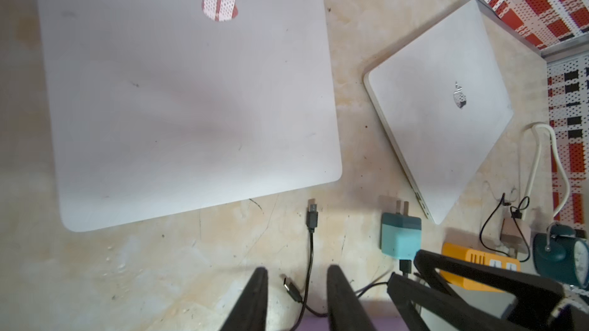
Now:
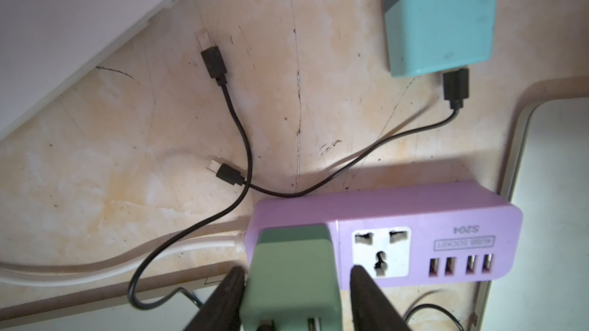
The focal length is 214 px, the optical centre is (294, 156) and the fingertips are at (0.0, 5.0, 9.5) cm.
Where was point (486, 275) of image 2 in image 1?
out of view
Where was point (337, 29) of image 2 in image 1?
[364, 222]
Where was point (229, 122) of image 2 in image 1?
[304, 254]
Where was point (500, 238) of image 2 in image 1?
out of view
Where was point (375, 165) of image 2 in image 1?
[366, 300]
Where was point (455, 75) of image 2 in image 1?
[406, 262]
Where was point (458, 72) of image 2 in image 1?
[407, 261]
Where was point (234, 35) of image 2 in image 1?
[324, 207]
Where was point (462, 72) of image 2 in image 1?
[409, 261]
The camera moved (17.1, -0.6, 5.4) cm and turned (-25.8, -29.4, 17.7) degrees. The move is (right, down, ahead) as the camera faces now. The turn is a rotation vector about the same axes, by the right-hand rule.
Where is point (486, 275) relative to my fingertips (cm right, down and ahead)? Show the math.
In image 1: out of view, so can't triangulate
Estimated depth ≈ 12.9 cm
Right of the camera ≈ 11.6 cm
Down from the camera ≈ 6.7 cm
Offset = (right, down, depth) − fingertips = (11.6, 6.7, 12.9) − (0.0, 5.0, 9.5) = (11.6, 1.7, 3.4) cm
Is that point where the fingertips would close? no
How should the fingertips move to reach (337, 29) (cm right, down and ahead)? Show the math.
In image 1: (364, 222)
Lens distortion: small
With the camera's turn undone = (364, 222) rotated by (25.8, 29.4, -17.7) degrees = (534, 72)
Shift in x = 534 − 337 = 197 px
Pixels from centre = 534 − 294 = 240 px
Depth = (focal length × move right − pixels from centre × move ahead) / shift = (214 × 17.1 − 240 × 5.4) / 197 = (3659.4 − 1296) / 197 = 2363.4 / 197 = 12.0 cm
Right of the camera ≈ 2.4 cm
Down from the camera ≈ -6.7 cm
Offset = (right, down, depth) − fingertips = (2.4, -6.7, 12.0) − (0.0, 5.0, 9.5) = (2.4, -11.7, 2.5) cm
Is that point where the fingertips would close? no
